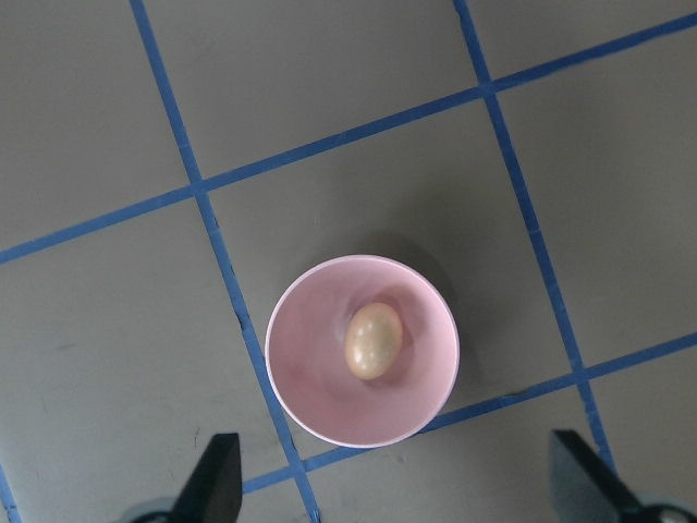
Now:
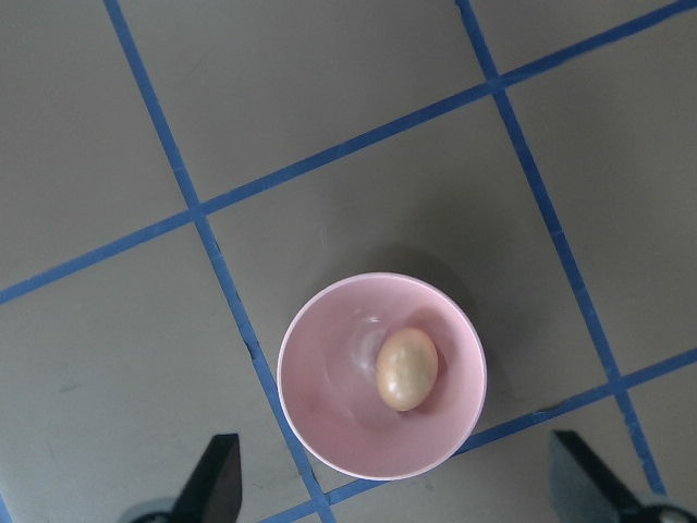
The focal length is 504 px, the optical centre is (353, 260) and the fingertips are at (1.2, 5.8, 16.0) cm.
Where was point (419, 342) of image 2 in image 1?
[386, 316]
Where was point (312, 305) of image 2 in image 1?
[301, 282]
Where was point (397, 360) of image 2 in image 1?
[364, 332]
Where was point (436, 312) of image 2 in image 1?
[409, 290]
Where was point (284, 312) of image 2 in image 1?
[275, 287]
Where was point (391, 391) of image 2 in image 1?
[358, 362]
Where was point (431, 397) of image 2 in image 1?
[396, 369]
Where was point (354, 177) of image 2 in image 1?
[349, 165]
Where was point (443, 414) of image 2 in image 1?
[413, 388]
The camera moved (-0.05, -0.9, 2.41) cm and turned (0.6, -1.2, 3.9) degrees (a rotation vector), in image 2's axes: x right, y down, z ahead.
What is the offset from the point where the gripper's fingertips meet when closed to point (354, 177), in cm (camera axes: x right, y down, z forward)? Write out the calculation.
Match in image 1: (349, 165)
Lens distortion: small
Without the rotation = (349, 165) rotated by (-0.6, 1.2, -3.9) degrees = (353, 171)
Disparity in y = 171 - 177 = -6 px, too small to triangulate
Depth by eye ~ 37.2 cm
Right of the camera = (x - centre x) * depth / focal length = (354 - 353) * 37.2 / 504 = 0.1 cm
Down from the camera = (y - centre y) * depth / focal length = (177 - 260) * 37.2 / 504 = -6.1 cm
From the fingertips = (right, down, depth) - fingertips = (0.1, -6.1, 37.2) - (1.2, 5.8, 16.0) = (-1.1, -11.9, 21.2) cm
Between the fingers? no
